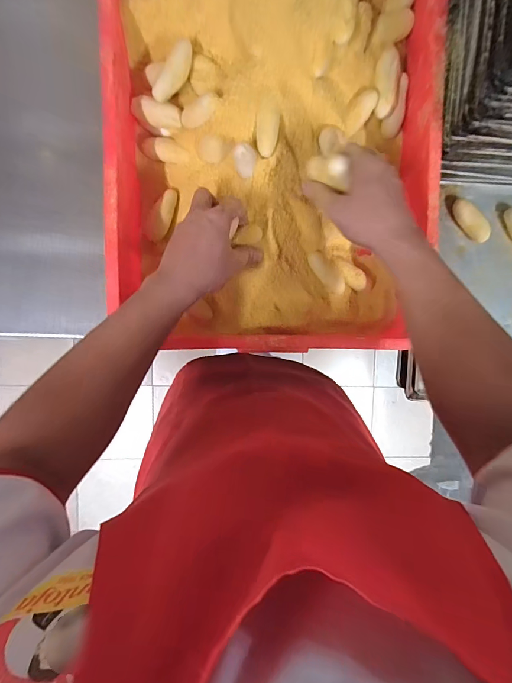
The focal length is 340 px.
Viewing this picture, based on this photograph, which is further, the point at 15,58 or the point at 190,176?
the point at 15,58

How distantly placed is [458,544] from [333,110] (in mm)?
497

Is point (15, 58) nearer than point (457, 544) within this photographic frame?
No

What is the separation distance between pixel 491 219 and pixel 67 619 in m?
0.676

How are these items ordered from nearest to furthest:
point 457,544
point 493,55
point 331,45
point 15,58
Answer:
point 457,544, point 493,55, point 331,45, point 15,58

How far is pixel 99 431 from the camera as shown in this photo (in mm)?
331

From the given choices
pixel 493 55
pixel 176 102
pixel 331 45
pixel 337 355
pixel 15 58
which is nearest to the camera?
pixel 493 55

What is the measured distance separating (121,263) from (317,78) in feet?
1.114

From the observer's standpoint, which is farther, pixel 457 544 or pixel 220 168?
pixel 220 168

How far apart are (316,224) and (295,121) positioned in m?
0.129

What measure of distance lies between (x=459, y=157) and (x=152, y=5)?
0.442m

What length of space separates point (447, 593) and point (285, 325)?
35.4cm

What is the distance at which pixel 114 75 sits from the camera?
0.417m

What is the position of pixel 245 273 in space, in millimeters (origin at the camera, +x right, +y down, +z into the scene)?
(-15, -90, 458)

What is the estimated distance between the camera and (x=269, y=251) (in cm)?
46.5

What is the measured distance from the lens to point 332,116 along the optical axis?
459mm

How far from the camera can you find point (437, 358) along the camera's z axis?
0.320 meters

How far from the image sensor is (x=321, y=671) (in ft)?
0.458

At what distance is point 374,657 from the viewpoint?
14.3 centimetres

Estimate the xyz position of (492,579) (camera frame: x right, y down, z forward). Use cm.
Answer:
(11.6, 11.6, 16.9)

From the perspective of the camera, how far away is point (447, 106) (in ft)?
1.446

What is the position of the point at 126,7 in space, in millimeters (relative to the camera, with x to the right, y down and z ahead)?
(-162, -416, 430)

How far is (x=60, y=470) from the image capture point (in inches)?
12.10
